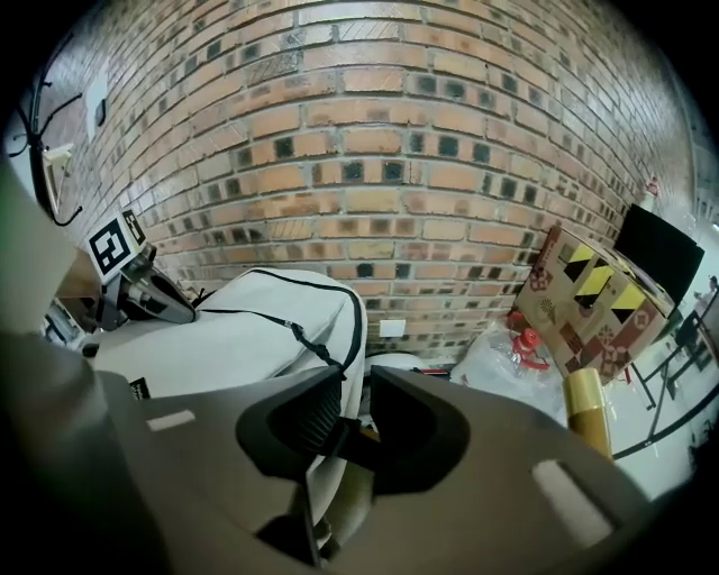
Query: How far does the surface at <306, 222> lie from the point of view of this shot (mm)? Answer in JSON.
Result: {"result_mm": 374}
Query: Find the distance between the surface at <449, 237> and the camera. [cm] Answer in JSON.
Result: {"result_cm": 37.9}
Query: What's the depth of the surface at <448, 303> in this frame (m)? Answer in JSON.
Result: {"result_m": 0.509}
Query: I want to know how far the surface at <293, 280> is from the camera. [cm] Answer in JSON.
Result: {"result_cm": 29.2}
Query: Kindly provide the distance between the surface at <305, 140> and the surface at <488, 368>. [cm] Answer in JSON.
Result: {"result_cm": 80.6}
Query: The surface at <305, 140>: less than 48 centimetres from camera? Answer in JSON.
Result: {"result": true}
